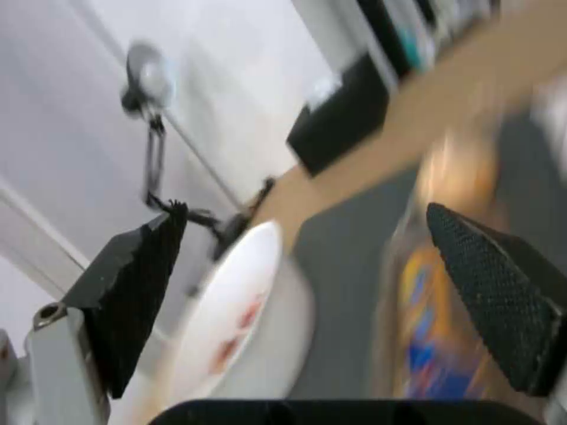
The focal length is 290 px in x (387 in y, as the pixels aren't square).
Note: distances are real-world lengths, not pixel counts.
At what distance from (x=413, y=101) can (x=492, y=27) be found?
0.128m

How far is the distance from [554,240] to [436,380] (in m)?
0.121

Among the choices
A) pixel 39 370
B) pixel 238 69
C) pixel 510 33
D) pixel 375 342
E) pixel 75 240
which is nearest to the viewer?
pixel 39 370

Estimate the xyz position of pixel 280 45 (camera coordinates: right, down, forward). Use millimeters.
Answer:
(-9, -297, 690)

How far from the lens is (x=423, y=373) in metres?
0.227

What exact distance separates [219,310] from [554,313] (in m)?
0.471

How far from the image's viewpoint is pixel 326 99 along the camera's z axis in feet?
1.938

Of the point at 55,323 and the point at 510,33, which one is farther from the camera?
the point at 510,33

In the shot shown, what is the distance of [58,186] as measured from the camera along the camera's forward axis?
979mm

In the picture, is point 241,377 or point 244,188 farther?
point 244,188

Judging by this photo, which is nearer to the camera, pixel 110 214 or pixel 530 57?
pixel 530 57

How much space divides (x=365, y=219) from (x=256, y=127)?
51.8 centimetres

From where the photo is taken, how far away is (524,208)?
247 millimetres

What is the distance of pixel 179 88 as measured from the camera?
87.6 centimetres

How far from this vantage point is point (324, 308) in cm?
38.8

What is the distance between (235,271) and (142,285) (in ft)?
1.370

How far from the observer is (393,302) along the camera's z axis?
0.297 m

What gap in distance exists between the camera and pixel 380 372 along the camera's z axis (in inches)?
10.82

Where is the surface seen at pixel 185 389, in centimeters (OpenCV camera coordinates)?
(-13.6, 18.5, 39.1)

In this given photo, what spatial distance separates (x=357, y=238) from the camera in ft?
1.354

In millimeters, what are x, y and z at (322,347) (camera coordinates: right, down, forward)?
(47, 128, 353)

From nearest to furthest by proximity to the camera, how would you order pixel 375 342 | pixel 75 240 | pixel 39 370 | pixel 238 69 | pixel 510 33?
1. pixel 39 370
2. pixel 375 342
3. pixel 510 33
4. pixel 238 69
5. pixel 75 240

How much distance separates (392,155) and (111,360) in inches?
17.55
